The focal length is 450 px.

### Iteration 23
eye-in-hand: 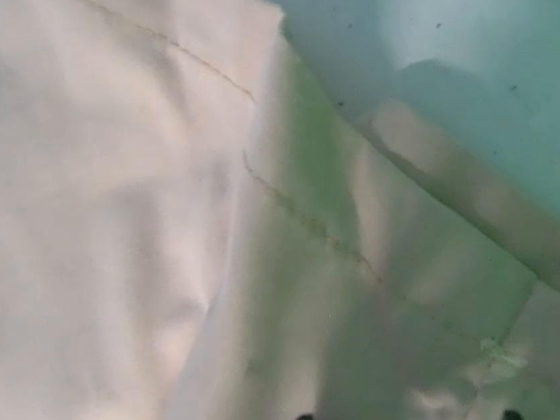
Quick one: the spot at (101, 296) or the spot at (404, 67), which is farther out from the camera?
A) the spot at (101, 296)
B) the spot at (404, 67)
A
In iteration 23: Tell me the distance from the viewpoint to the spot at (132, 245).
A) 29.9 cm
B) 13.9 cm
B
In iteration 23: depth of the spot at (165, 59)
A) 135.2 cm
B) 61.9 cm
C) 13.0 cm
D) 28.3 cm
C

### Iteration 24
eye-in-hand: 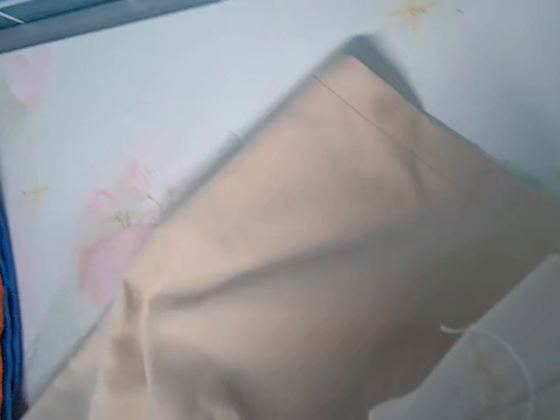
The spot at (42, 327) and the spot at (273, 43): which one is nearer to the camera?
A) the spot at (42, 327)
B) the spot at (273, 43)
B

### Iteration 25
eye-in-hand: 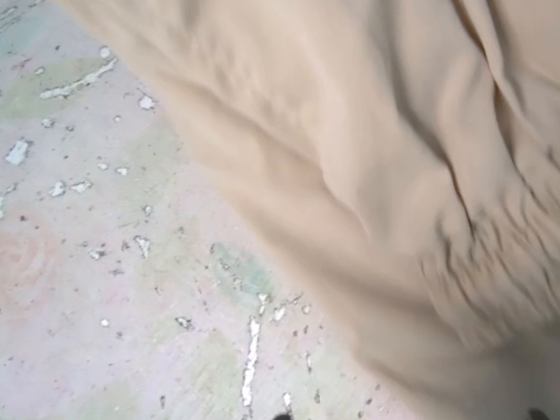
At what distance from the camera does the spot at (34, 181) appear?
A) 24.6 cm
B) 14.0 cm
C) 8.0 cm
A
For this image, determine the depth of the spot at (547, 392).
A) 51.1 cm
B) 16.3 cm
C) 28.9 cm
B
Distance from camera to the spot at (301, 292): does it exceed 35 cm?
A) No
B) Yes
A
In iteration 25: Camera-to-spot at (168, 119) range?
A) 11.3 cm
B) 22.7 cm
B
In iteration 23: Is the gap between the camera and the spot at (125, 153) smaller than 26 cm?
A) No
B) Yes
B
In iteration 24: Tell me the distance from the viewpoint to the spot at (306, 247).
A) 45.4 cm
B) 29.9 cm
B
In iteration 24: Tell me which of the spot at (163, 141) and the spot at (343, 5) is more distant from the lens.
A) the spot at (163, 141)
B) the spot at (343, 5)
A
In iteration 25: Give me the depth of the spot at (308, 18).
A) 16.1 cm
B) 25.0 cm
A
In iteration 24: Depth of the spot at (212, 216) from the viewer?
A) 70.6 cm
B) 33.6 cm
B
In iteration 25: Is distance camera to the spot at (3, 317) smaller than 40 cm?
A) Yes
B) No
A
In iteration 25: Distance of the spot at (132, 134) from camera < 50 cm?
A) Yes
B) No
A
